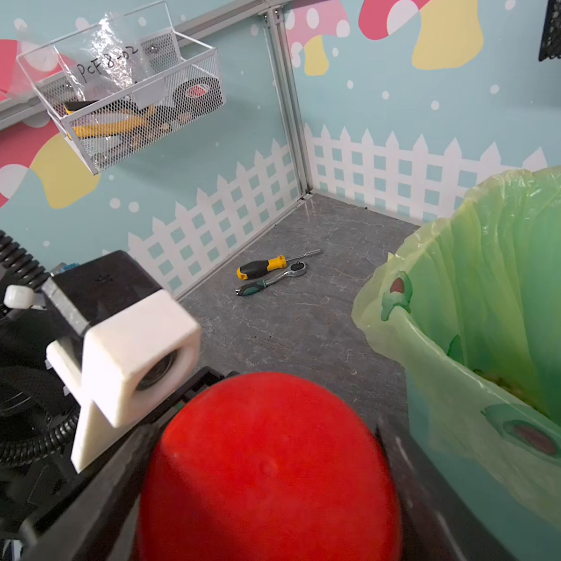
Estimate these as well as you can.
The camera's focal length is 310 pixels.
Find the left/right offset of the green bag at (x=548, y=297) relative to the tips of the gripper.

0.268 m right.

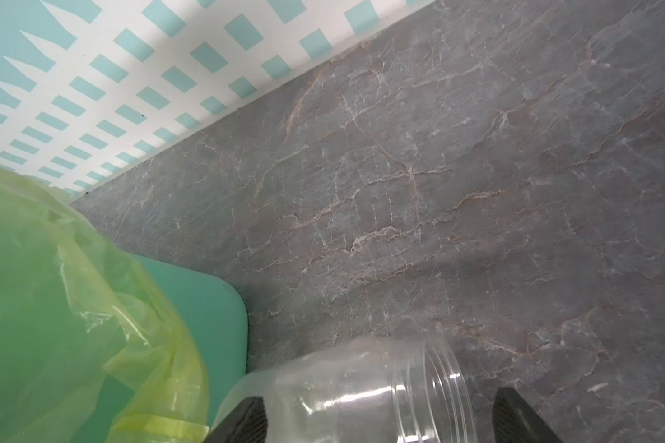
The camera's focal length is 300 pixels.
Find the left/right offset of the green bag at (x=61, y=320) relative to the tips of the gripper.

0.150 m left.

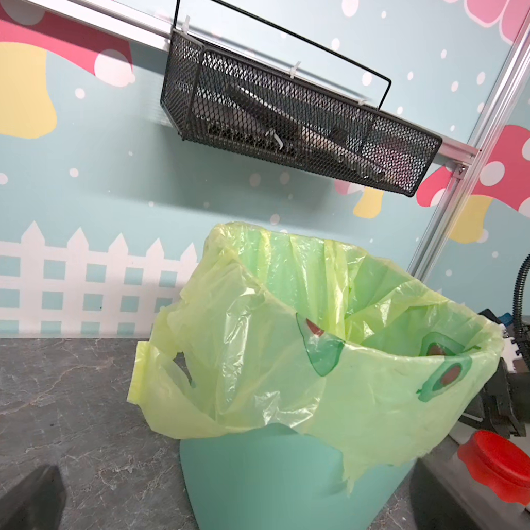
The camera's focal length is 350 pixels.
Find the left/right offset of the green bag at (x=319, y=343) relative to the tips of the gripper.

0.047 m right.

